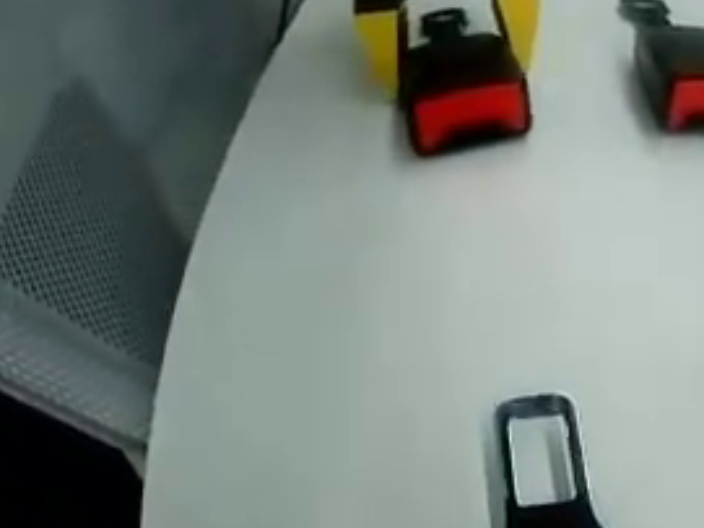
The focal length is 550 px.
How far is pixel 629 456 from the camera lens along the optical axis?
0.125 metres

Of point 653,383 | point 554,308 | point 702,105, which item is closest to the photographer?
point 653,383

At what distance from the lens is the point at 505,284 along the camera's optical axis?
177 mm

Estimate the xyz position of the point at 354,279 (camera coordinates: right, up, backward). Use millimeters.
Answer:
(1, -5, -198)

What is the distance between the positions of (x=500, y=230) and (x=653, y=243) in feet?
0.180

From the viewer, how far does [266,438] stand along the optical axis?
0.166m

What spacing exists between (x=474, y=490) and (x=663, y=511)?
0.167 ft

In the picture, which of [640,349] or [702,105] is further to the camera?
[702,105]

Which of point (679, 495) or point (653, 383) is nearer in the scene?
point (679, 495)

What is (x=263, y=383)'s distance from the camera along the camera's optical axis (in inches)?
7.09

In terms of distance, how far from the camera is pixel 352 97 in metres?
0.296

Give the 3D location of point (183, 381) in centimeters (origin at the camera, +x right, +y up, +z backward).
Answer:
(-6.3, -3.8, -19.4)

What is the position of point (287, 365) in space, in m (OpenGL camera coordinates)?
(-0.022, -0.032, -0.182)

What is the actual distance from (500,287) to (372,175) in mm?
87

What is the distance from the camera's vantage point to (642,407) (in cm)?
13.3

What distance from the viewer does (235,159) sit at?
0.287 m

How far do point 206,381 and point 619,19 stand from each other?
30.6cm

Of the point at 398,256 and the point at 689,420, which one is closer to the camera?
the point at 689,420

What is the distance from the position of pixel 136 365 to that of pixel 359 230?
0.108 m

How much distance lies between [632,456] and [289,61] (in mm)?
325

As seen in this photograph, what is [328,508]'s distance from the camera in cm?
14.3

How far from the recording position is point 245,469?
161 millimetres

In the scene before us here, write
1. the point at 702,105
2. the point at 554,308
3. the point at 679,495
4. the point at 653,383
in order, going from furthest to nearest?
the point at 702,105, the point at 554,308, the point at 653,383, the point at 679,495
